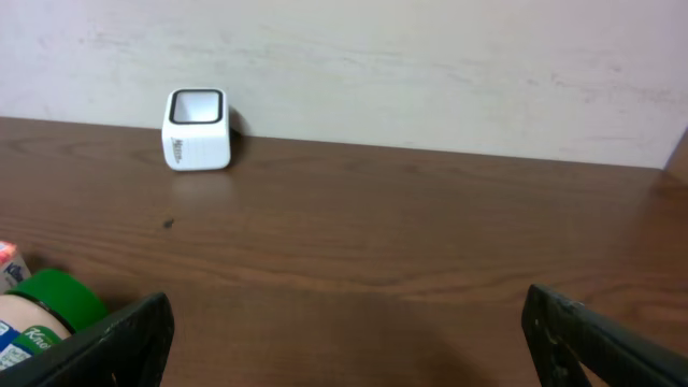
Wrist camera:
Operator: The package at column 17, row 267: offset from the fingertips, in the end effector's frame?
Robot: left: 25.7 centimeters, down: 9.7 centimeters, forward: 15.0 centimeters
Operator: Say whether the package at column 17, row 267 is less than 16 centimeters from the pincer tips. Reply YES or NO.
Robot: NO
